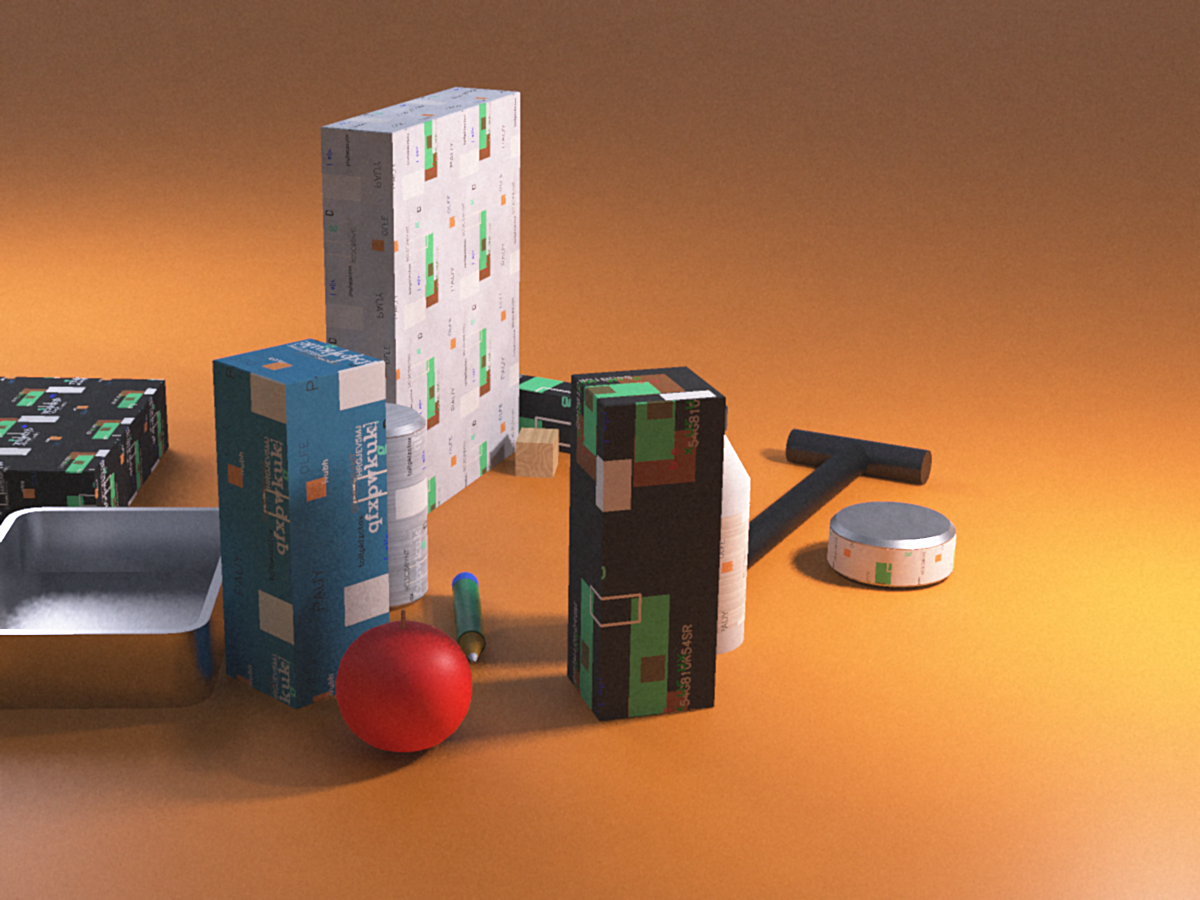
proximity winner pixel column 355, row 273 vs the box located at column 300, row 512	the box located at column 300, row 512
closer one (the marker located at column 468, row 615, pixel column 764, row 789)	pixel column 764, row 789
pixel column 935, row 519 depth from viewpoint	1.37 metres
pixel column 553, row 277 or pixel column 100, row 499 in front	pixel column 100, row 499
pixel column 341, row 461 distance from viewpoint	1.14 metres
